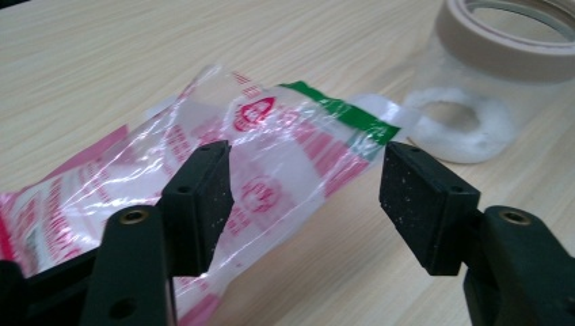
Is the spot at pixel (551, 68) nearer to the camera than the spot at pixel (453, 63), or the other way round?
the spot at pixel (551, 68)
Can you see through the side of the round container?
Yes, it's see-through
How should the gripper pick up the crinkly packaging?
Gently pinch a raised fold
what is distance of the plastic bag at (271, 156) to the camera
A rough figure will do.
16 cm
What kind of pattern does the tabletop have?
Pale wood grain
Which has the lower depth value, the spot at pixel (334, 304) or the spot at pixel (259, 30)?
the spot at pixel (334, 304)
